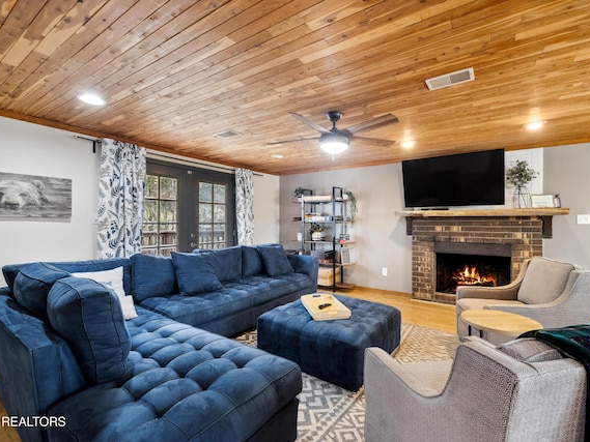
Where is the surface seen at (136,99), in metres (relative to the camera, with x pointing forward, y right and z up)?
(2.62, -1.42, 1.09)

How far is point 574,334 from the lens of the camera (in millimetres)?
797

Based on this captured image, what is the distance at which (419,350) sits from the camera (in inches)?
106

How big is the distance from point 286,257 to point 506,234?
3117 mm

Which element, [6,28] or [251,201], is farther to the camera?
[251,201]

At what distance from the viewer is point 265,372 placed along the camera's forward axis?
4.78 feet

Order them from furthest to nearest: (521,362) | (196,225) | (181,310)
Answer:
(196,225), (181,310), (521,362)

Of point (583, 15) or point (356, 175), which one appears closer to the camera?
point (583, 15)

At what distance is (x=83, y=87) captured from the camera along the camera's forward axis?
2390 mm

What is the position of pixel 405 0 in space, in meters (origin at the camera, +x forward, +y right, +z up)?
(1.36, 0.54, 1.06)

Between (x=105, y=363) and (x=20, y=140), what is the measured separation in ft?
9.81

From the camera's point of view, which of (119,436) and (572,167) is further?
(572,167)

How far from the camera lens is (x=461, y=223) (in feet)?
13.8

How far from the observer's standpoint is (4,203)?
2.94m

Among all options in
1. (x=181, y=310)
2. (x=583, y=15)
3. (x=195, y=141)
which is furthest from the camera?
(x=195, y=141)

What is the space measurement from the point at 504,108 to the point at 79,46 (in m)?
3.36

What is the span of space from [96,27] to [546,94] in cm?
325

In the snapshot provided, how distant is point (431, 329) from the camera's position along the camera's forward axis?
3.24 meters

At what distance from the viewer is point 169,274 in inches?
121

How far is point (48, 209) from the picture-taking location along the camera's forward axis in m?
3.21

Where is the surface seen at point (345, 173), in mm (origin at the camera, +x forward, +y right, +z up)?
(5439, 980, 910)

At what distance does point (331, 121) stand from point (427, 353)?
8.06 ft

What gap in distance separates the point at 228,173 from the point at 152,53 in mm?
3490
